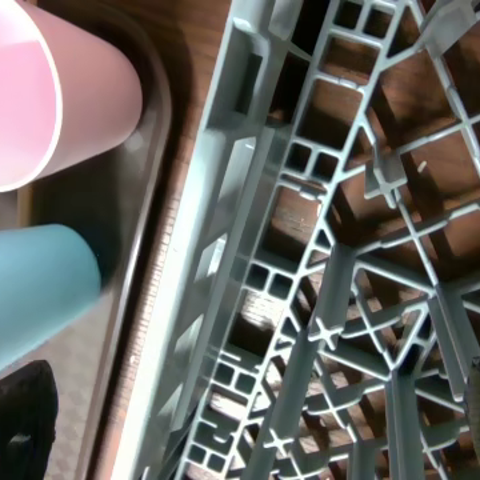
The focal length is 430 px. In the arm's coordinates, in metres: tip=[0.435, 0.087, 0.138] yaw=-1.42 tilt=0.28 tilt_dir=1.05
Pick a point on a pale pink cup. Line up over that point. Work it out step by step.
Pale pink cup: at (18, 88)
Going straight down, the gripper lands at: (321, 242)
Gap right in the picture ≈ -0.147 m
Gap up in the picture ≈ 0.075 m
Picture right, in the arm's axes = (cos(yaw), sin(yaw)) = (cos(-1.42), sin(-1.42)) = (0.150, -0.989)
Picture up, in the arm's axes = (-sin(yaw), cos(yaw)) = (0.989, 0.150)
Move = gap right × picture right + gap up × picture up = -0.147 × (0.150, -0.989) + 0.075 × (0.989, 0.150) = (0.052, 0.157) m
New position = tip + move = (0.435, 0.087) + (0.052, 0.157) = (0.487, 0.244) m
Distance to move = √(0.052² + 0.157²) = 0.165 m
Already lined up (within 0.02 m)? 0.165 ≥ 0.02, so no
